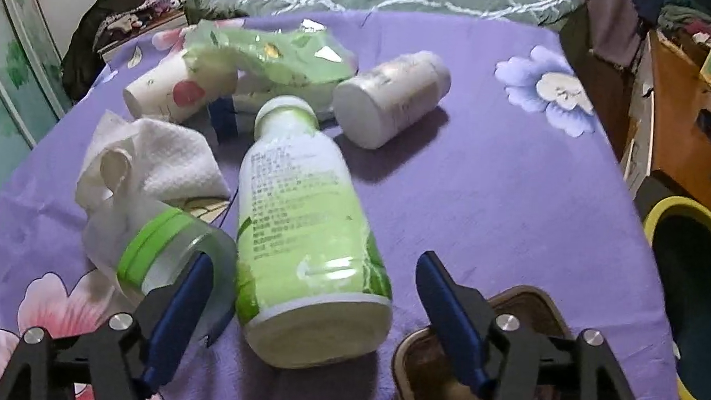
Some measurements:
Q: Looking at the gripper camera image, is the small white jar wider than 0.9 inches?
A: yes
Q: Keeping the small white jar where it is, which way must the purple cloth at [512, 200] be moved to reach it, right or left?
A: left
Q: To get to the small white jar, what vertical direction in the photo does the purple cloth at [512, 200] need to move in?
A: up
